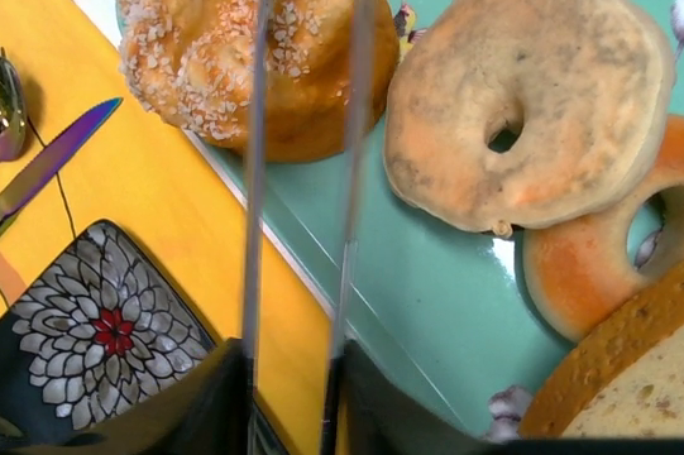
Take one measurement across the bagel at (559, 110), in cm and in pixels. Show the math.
Real span ~ 10.4 cm
Endpoints: (387, 110), (665, 110)
Span in pixels = 665 - 387 = 278 px
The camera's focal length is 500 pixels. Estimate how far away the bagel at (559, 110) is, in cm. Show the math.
Depth = focal length * real span / span in pixels = 500 * 10.4 / 278 = 18.7 cm
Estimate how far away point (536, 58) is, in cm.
18.2
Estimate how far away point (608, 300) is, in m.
0.19
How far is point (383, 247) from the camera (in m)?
0.26
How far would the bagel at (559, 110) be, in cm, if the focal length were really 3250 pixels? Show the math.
Depth = focal length * real span / span in pixels = 3250 * 10.4 / 278 = 121.6 cm
